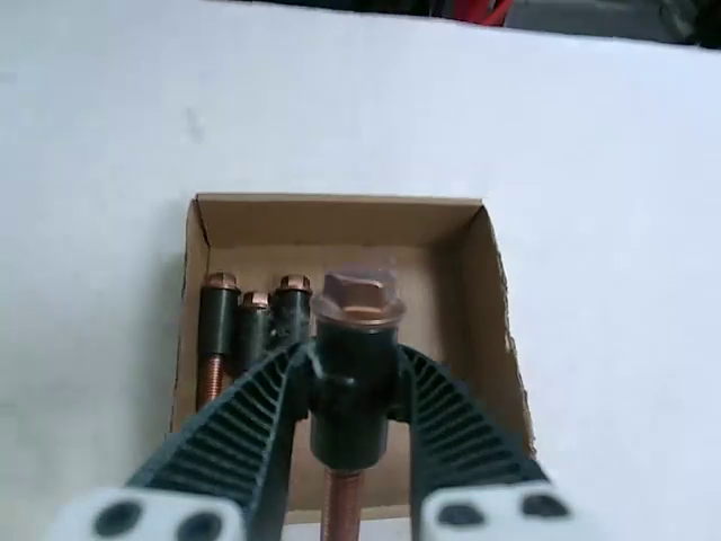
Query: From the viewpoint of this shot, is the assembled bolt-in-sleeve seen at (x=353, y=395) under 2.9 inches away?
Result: No.
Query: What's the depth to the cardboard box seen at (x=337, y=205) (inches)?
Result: Estimated at 9.9 inches.
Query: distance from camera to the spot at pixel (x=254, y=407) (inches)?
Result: About 4.0 inches.
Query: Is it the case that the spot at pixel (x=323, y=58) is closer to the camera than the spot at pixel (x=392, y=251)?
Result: No.
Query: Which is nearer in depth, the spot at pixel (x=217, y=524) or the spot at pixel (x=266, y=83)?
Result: Looks like the spot at pixel (x=217, y=524).
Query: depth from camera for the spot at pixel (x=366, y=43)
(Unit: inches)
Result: Around 14.3 inches.
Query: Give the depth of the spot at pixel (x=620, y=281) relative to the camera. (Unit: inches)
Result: It's roughly 12.4 inches from the lens.
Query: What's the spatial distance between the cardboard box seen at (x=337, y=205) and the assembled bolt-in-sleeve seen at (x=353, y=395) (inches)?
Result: Just about 5.9 inches.
